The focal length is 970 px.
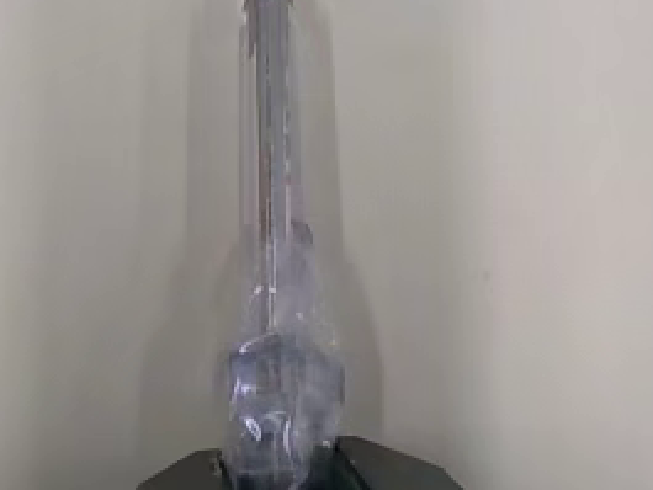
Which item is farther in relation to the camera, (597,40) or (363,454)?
(597,40)

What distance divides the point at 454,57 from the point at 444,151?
0.011 m

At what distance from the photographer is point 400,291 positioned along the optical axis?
105 mm

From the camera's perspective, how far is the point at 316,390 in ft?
0.322

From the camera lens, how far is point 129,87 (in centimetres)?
11.0

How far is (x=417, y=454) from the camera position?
10.1 centimetres

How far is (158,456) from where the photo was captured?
0.099 meters

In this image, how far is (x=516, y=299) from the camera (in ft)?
0.346

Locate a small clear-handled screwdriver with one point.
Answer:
(269,161)

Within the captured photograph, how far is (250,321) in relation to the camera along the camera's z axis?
100mm

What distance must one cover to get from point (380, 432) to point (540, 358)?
0.72 inches

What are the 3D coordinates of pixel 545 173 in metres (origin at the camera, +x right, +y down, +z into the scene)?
(0.023, -0.007, 0.109)

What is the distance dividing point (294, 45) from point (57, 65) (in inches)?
1.05

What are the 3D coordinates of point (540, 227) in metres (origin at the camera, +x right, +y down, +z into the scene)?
(0.022, -0.001, 0.108)

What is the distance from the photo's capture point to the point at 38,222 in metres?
0.105
